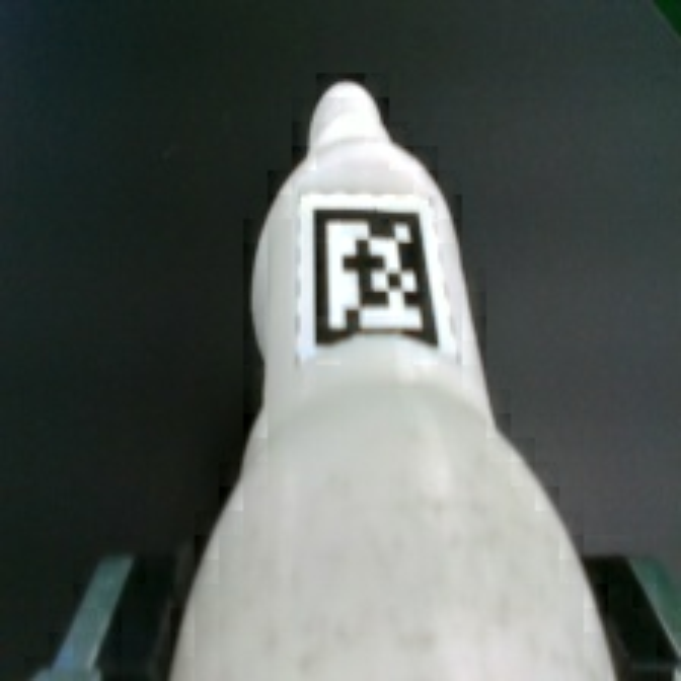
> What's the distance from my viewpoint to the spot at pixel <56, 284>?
The spot at pixel <56, 284> sits about 5.1 in away.
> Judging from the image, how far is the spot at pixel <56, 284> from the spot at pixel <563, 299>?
Around 5.5 in.
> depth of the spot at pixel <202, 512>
Maybe 4.3 in.
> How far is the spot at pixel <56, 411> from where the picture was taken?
4.6 in or so.
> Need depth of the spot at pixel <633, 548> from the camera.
4.5 in, roughly.
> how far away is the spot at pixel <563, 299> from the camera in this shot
The spot at pixel <563, 299> sits about 5.4 in away.
